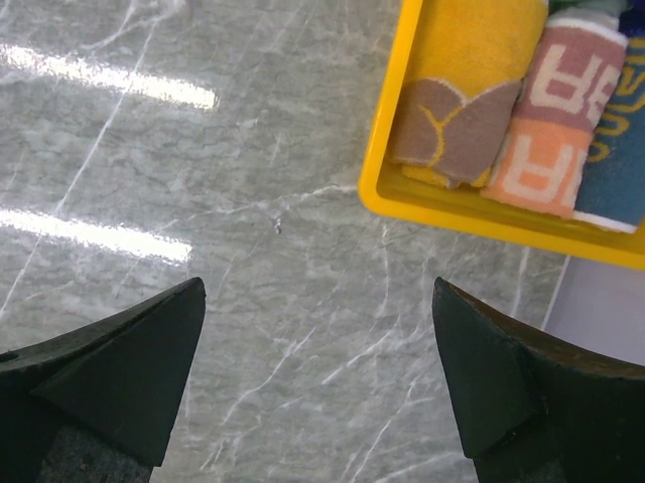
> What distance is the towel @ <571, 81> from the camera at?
260 mm.
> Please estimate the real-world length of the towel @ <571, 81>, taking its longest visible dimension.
127 mm.
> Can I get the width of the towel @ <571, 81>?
56 mm.
